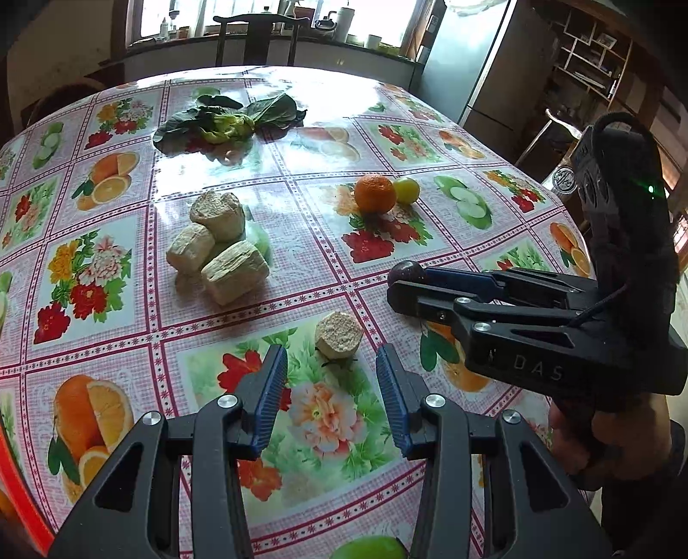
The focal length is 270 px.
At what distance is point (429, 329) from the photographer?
0.17m

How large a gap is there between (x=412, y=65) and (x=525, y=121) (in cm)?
79.5

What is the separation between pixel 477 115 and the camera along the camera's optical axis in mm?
1023

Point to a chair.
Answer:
(255, 38)

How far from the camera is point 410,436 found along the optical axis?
2.62 inches

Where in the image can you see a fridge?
(473, 64)

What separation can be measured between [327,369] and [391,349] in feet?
0.14

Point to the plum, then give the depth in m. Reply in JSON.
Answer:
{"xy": [406, 270], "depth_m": 0.163}

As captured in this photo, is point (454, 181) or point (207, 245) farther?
point (454, 181)

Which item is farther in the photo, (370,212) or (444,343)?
(370,212)

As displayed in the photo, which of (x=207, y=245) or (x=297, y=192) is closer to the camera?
(x=207, y=245)

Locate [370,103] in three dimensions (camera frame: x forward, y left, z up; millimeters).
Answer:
(355, -65, 289)

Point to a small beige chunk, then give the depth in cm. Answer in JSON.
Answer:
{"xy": [339, 336], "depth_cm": 13.2}

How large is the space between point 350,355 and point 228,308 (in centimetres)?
7.4

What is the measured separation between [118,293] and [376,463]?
181 mm

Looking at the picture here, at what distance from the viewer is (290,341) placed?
0.466 feet

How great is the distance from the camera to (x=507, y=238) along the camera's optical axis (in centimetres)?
24.0

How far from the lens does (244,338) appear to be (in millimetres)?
137

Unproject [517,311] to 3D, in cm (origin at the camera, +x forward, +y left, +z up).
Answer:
(9.2, -8.0, -1.3)

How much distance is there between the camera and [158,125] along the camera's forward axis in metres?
0.23

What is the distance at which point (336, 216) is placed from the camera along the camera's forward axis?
0.21 meters
